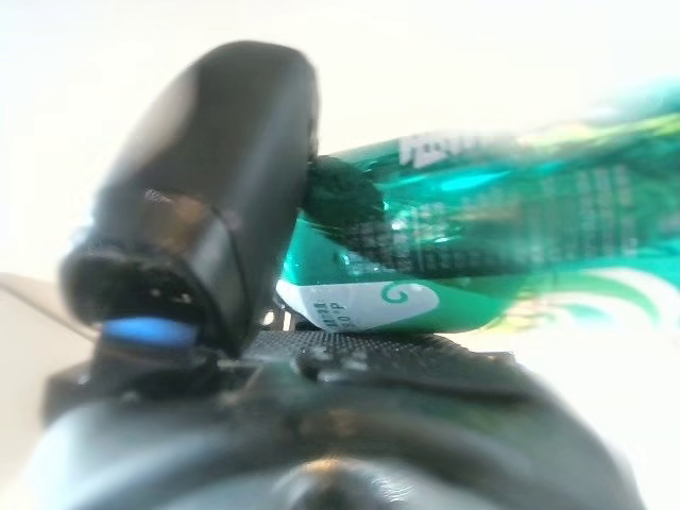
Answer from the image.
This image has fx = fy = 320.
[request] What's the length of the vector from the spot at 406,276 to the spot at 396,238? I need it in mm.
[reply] ~9 mm
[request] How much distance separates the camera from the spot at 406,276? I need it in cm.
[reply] That's 7.5 cm.
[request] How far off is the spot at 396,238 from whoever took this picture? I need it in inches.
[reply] Its depth is about 2.9 in.
